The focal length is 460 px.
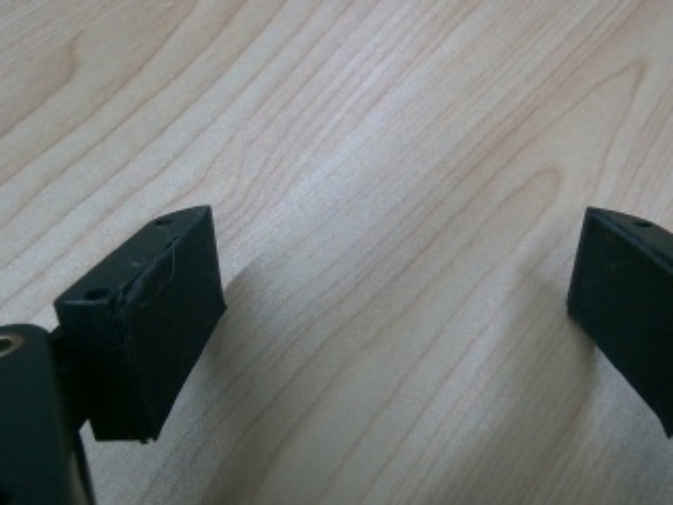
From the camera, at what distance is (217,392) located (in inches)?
3.89

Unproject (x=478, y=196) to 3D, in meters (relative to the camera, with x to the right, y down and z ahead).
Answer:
(0.036, -0.014, 0.113)

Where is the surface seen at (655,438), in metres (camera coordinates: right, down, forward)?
(0.066, 0.039, 0.090)

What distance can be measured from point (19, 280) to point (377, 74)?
0.105 m

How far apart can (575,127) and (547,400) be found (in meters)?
0.074

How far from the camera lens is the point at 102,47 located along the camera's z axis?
5.44 inches

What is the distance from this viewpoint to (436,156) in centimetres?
11.9

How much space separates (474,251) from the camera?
0.108 metres

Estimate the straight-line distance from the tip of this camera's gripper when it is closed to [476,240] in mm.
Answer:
22

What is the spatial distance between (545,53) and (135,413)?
13.8 centimetres

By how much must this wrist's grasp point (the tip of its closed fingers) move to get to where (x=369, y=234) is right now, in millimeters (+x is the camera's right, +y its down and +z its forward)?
(-4, 0, 4)

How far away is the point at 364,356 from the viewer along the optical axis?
0.100m

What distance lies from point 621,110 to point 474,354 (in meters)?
0.083

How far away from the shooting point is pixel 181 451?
0.095 m

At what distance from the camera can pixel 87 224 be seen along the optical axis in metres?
0.116

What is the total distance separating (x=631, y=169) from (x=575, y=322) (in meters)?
0.047

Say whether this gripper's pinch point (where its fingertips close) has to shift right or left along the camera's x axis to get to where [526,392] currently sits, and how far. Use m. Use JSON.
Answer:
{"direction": "right", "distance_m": 0.028}

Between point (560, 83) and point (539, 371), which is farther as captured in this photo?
point (560, 83)

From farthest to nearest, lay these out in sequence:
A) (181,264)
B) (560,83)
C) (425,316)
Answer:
(560,83), (425,316), (181,264)

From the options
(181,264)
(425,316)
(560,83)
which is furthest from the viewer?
(560,83)

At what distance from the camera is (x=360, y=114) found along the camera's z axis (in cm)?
12.5

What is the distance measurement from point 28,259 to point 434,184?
10.0 cm

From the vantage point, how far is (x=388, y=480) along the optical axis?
90 millimetres

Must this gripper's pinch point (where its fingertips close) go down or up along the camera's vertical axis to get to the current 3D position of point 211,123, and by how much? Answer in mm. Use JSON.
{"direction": "up", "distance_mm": 30}

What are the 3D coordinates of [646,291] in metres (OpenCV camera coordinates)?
(0.051, 0.006, 0.072)

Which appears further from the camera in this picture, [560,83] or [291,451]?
[560,83]
